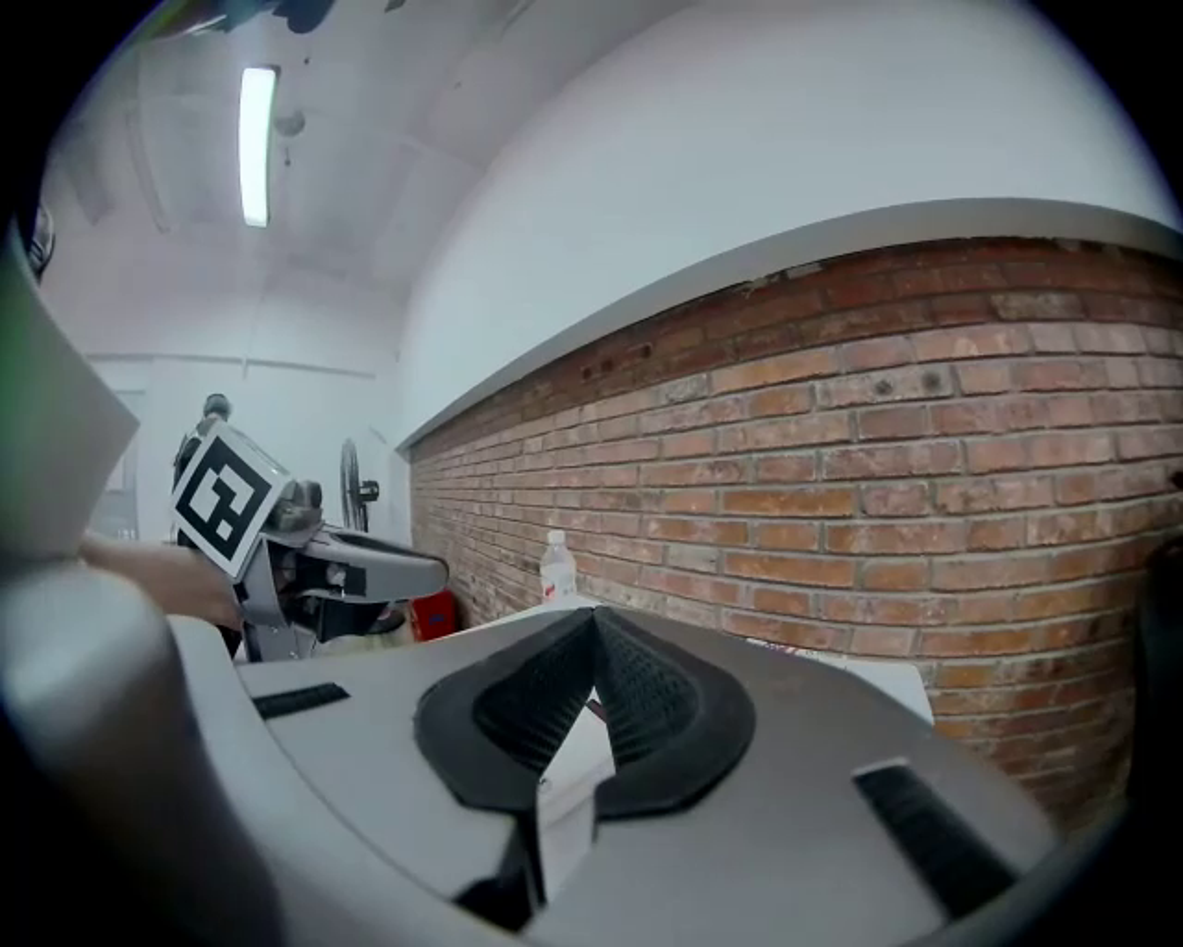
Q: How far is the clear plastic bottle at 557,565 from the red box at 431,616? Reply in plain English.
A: I'd say 116.1 cm.
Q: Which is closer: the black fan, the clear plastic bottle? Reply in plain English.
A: The clear plastic bottle is closer to the camera.
